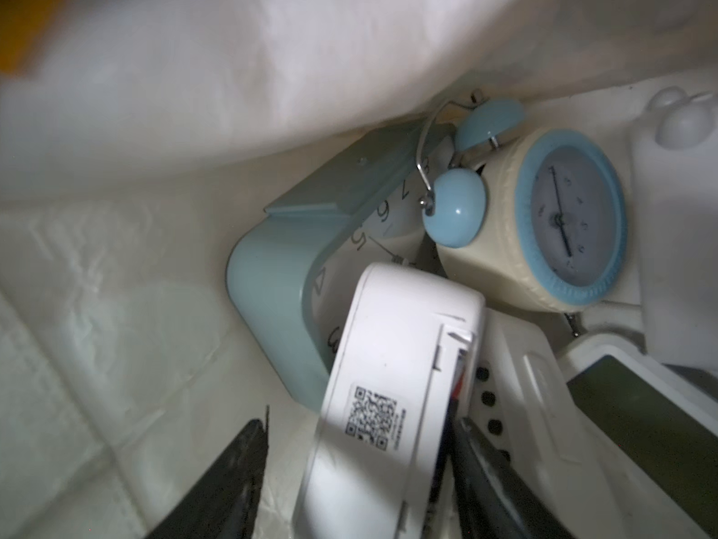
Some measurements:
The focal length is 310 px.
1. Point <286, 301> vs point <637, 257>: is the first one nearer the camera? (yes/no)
yes
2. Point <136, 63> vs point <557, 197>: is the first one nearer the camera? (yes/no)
yes
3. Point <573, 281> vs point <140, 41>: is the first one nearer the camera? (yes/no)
no
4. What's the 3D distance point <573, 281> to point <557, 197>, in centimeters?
about 3.6cm
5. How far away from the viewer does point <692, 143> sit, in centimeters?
about 11.9cm
